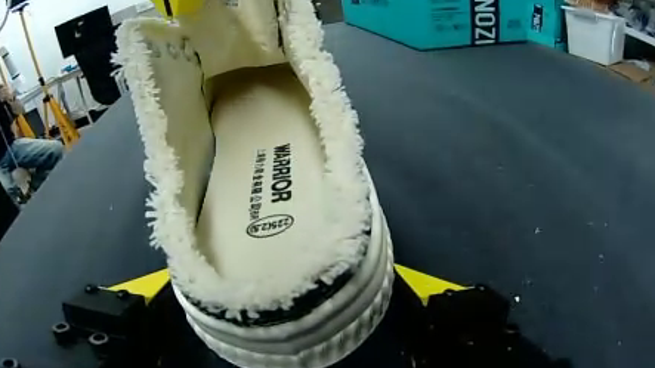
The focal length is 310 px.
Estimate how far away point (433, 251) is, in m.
0.11
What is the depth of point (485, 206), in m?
0.12
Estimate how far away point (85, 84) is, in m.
3.09
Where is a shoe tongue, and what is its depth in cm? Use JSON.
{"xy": [234, 30], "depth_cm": 14.6}
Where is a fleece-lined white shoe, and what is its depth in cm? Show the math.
Position in the image: (269, 225)
Opposite edges: (150, 184), (357, 126)
Apparent size = √((357 - 150)² + (184 - 126)²) = 215 px
Actual size ≈ 6.1 cm
Distance from the camera = focal length · actual size / apparent size = 310 · 6.1 / 215 = 8.8 cm
